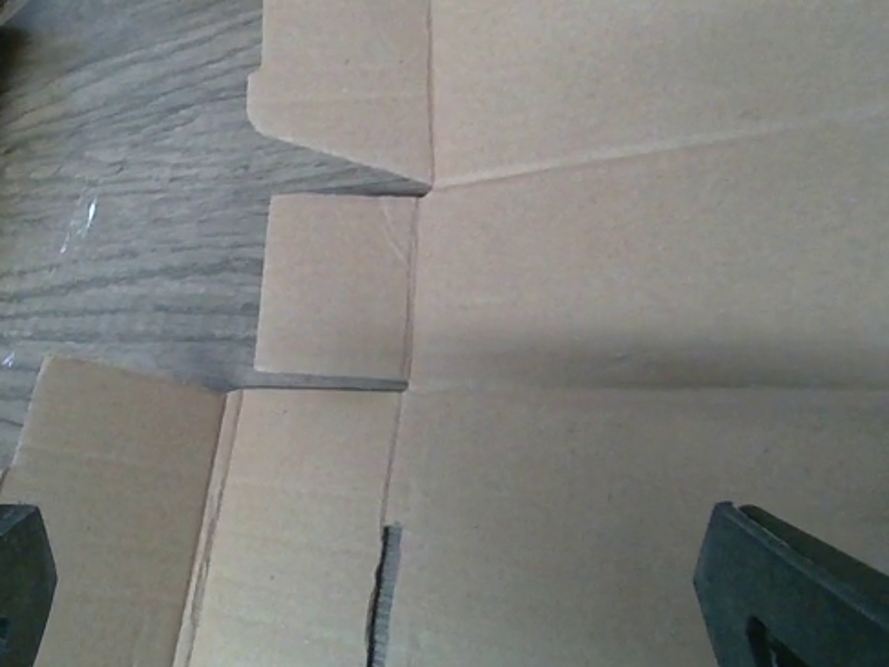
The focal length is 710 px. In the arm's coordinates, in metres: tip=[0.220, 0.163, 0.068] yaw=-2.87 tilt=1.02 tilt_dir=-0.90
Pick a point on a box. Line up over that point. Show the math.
Box: pixel (656, 302)
Spot straight below the gripper: (534, 581)
Error right in the image ≈ 0.032 m
Error up in the image ≈ 0.052 m
Image right, in the arm's axes = (cos(yaw), sin(yaw)) = (cos(-2.87), sin(-2.87)) = (-0.963, -0.268)
Image up, in the arm's axes = (-sin(yaw), cos(yaw)) = (0.268, -0.963)
Move = error right × image right + error up × image up = 0.032 × (-0.963, -0.268) + 0.052 × (0.268, -0.963) = (-0.017, -0.059) m
New position = tip + move = (0.220, 0.163) + (-0.017, -0.059) = (0.203, 0.104) m
Distance to move = √((-0.017)² + (-0.059)²) = 0.061 m
Already lined up (within 0.02 m)? 0.061 ≥ 0.02, so no
